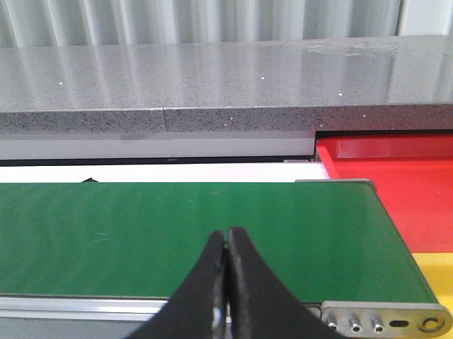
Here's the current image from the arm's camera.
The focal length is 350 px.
> What side-to-side motion aligns the claw with the red tray near <389, 190>, in centimeters?
right: 21.3
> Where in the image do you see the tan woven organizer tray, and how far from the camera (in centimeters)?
No tan woven organizer tray in view.
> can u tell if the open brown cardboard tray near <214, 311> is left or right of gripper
Can't see any open brown cardboard tray.
